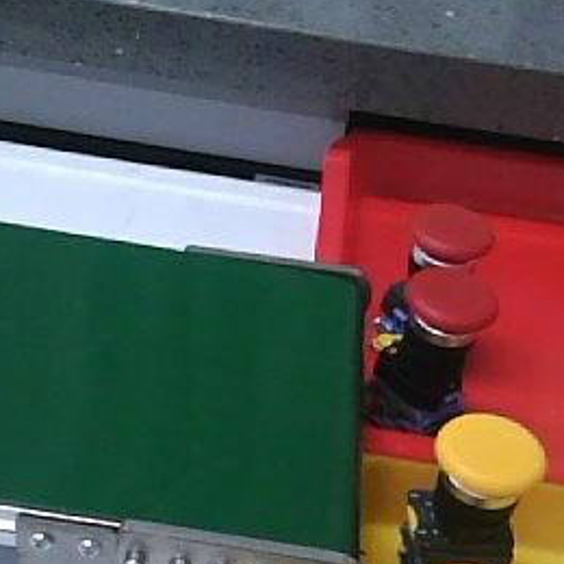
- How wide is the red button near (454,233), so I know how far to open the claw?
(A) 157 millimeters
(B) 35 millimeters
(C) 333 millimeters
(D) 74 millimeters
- B
